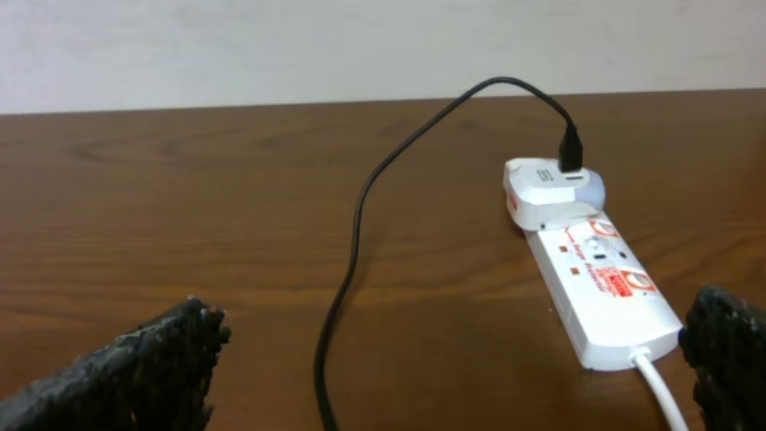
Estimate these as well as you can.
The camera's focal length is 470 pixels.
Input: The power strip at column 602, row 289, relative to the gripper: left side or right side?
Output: right
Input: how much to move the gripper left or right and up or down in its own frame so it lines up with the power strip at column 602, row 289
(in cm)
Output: right: 10.3cm; down: 12.3cm
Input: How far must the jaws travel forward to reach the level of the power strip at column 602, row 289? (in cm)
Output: 16.8cm
